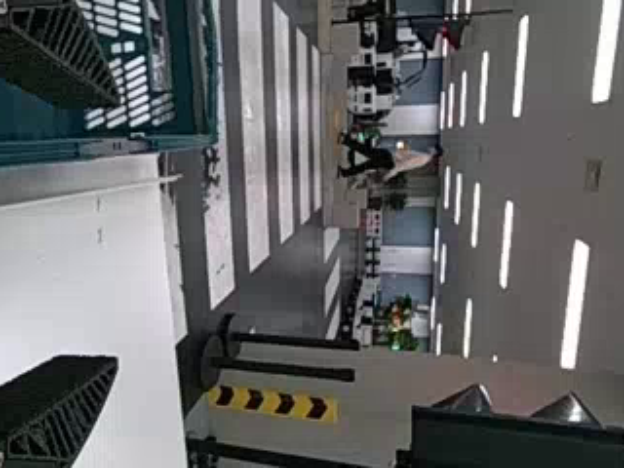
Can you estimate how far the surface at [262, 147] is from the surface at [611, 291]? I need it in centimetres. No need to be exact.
289 centimetres
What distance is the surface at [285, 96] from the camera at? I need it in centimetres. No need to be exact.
423 centimetres
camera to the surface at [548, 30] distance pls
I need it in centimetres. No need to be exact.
478 centimetres
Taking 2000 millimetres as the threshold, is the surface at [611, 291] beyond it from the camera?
Yes
